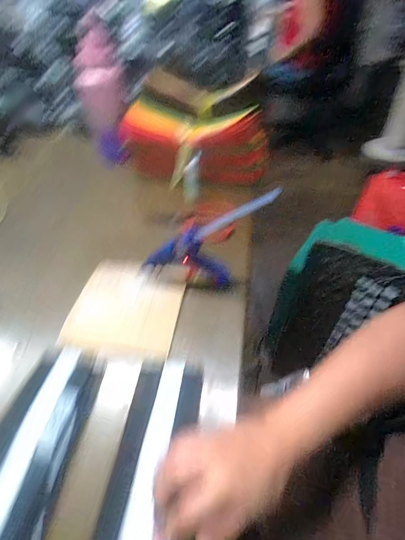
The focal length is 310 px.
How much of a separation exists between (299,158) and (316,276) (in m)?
0.457

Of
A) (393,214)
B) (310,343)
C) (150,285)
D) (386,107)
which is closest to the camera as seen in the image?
(150,285)

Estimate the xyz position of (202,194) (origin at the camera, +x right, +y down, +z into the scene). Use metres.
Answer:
(0.000, -0.167, 0.688)

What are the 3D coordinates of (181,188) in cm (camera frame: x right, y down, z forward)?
(-4.5, -17.6, 67.5)

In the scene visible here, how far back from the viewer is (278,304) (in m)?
0.902

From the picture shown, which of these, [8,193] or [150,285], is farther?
[8,193]

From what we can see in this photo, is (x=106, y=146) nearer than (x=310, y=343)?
Yes

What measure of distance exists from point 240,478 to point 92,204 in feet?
2.262

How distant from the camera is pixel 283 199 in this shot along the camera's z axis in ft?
4.012

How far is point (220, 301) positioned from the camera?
49.4 cm

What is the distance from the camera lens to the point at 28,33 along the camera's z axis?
2.547ft

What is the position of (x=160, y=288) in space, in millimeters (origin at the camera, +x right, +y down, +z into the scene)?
(-68, 30, 504)

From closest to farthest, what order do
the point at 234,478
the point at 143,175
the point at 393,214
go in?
the point at 234,478, the point at 143,175, the point at 393,214

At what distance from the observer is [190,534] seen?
0.261 metres

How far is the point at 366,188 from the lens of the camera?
5.110 feet

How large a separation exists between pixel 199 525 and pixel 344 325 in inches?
27.24

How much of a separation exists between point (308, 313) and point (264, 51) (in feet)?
5.793

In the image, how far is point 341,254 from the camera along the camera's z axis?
74.5 cm

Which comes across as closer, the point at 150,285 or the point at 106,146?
the point at 150,285

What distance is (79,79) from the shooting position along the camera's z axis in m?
0.731

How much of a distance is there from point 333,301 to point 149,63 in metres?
0.763

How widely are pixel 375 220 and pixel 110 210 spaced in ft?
4.635

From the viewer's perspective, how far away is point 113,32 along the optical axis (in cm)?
73.2
